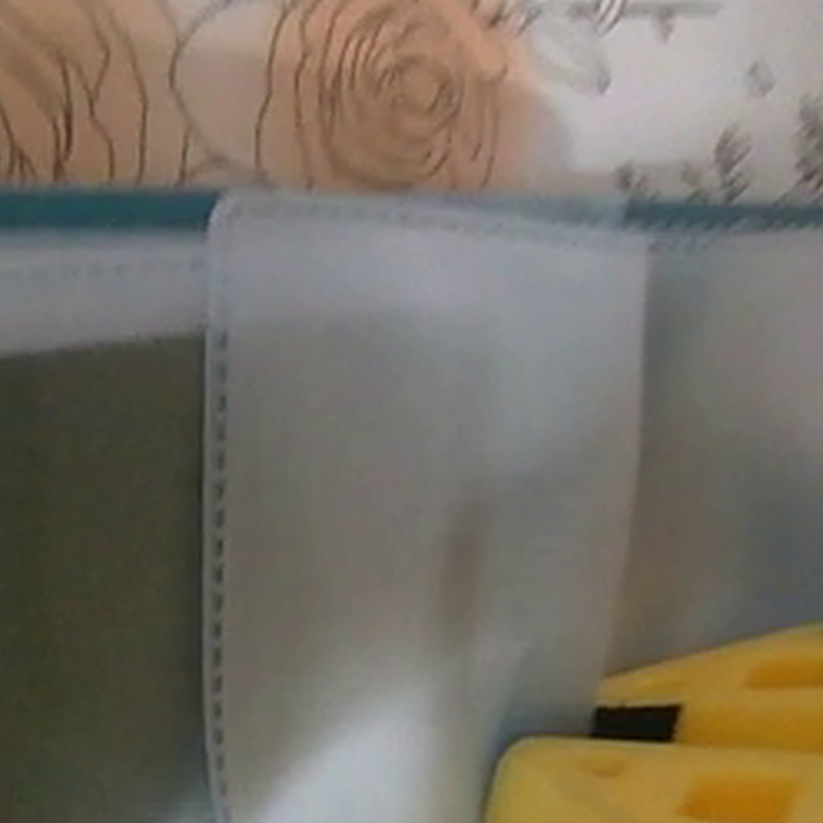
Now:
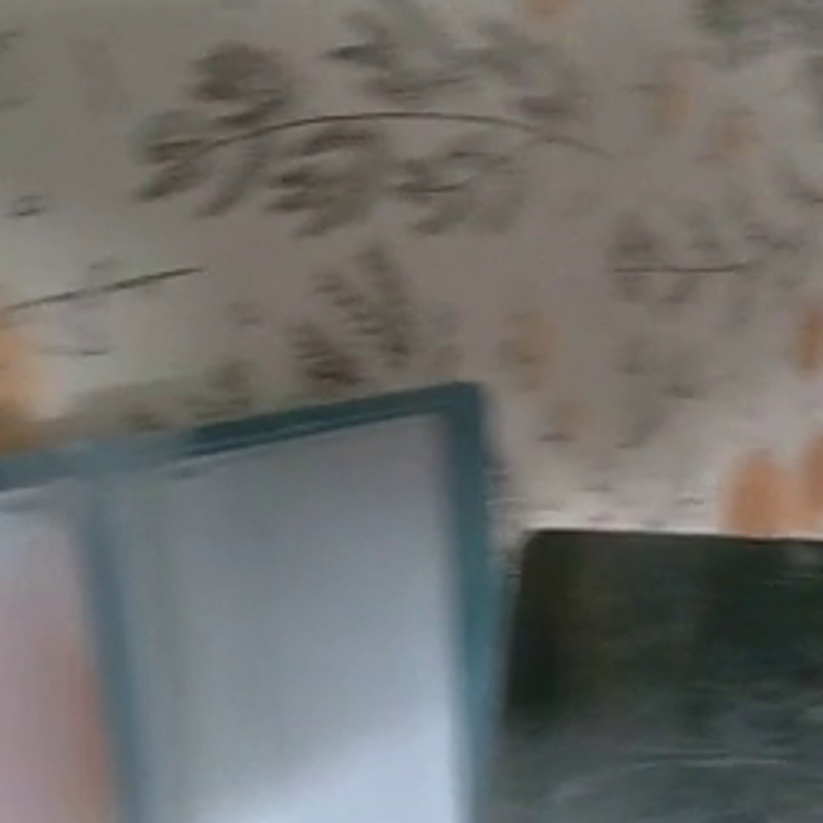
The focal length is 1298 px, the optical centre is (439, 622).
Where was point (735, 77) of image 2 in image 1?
out of view
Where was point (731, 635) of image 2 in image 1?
moved
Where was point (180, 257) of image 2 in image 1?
out of view
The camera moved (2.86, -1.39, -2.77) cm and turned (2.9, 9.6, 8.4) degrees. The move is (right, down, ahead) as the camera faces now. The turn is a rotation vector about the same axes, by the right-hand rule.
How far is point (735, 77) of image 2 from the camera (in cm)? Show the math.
Match in image 1: out of view, so can't triangulate
Depth ~ 28.0 cm
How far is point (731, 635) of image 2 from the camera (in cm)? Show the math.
Match in image 1: it moved, so can't triangulate
Depth ~ 11.5 cm
